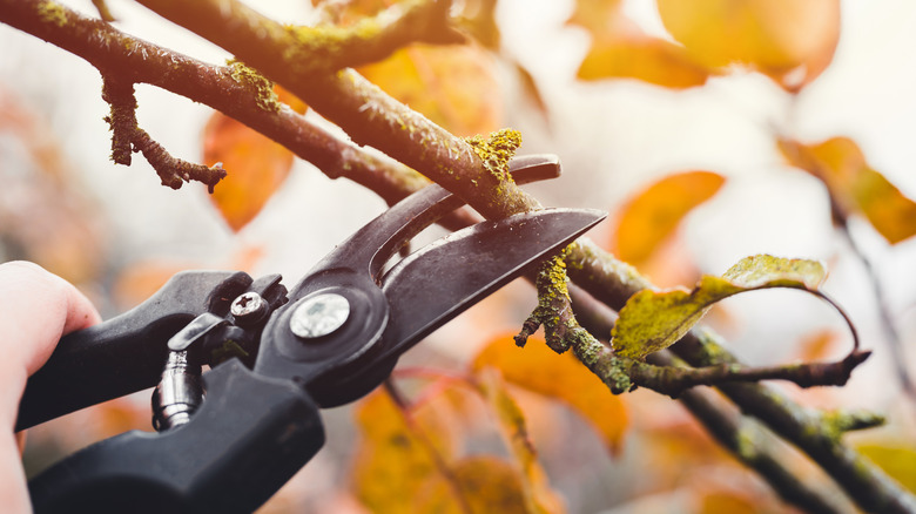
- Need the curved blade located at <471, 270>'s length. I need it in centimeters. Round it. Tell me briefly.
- The estimate for the length of the curved blade located at <471, 270> is 6 cm.
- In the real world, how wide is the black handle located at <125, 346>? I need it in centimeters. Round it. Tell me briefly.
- The black handle located at <125, 346> has a width of 2 cm.
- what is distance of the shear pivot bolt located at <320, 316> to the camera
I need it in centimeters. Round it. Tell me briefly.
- The shear pivot bolt located at <320, 316> appears at a camera distance of 16 cm.
